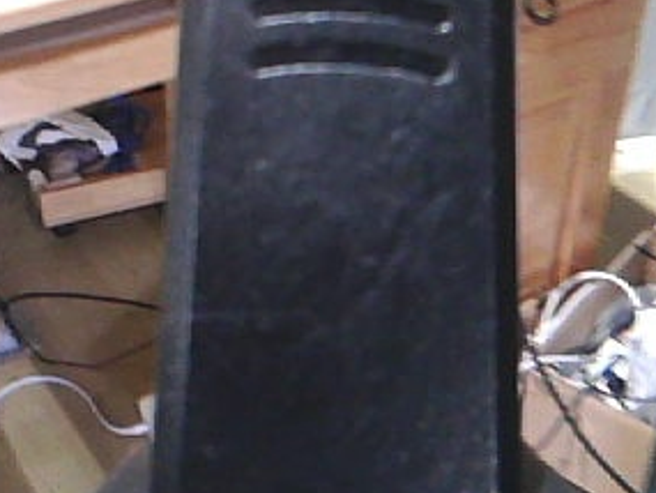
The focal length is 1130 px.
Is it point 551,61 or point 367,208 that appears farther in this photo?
point 551,61

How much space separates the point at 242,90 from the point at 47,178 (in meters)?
1.747

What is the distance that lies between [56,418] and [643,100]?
3.638ft

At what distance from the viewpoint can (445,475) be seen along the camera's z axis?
0.324ft

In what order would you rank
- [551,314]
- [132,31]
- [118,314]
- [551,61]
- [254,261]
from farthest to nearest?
[118,314]
[551,314]
[551,61]
[132,31]
[254,261]

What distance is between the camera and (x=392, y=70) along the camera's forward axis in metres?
0.110

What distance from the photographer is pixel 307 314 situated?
0.103 meters

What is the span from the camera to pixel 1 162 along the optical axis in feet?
6.266

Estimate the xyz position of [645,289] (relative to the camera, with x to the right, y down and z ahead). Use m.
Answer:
(0.435, 0.058, 1.553)

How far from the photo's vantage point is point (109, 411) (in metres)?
1.524

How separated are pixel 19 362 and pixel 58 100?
0.763 metres

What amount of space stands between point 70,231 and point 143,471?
5.761ft

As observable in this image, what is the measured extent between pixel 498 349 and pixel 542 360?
4.532 ft

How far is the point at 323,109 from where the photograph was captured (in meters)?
0.109

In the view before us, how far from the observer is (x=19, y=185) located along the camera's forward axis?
1.924m

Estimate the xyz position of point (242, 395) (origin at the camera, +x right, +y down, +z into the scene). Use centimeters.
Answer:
(-0.8, 1.3, 10.0)

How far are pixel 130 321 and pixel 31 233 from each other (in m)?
0.277

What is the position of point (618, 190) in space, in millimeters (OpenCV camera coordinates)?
(499, -98, 1949)

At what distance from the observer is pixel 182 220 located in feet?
0.346

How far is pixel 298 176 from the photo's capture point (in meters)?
0.106

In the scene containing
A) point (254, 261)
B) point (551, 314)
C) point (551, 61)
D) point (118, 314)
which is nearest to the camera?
point (254, 261)

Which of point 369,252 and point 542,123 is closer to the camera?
point 369,252

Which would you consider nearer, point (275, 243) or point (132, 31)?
point (275, 243)
